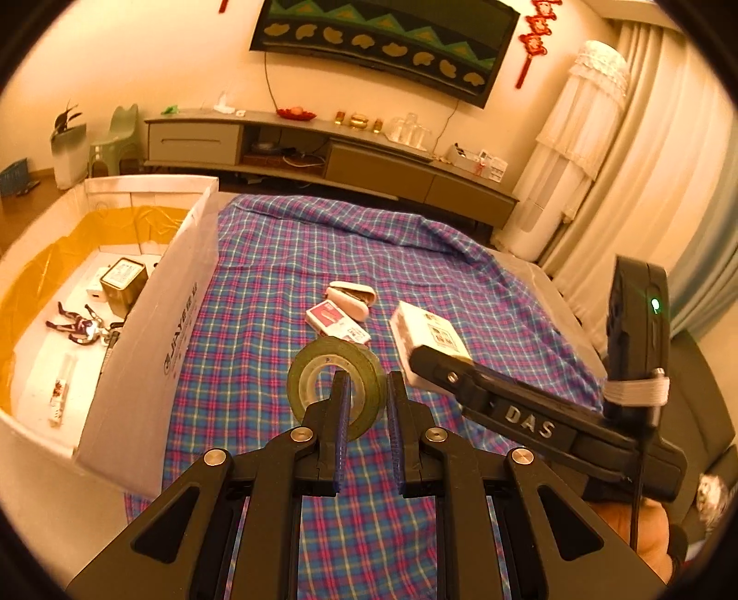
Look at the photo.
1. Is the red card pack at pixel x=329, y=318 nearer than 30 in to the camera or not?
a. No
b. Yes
b
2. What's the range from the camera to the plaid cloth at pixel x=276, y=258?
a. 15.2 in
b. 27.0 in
a
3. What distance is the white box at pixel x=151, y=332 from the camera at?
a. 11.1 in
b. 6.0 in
b
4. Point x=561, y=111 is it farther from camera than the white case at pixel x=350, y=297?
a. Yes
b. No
a
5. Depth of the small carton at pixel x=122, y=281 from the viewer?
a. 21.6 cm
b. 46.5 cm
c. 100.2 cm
a
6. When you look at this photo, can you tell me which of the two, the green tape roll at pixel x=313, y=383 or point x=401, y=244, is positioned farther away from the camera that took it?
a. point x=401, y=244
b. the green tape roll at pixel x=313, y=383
a
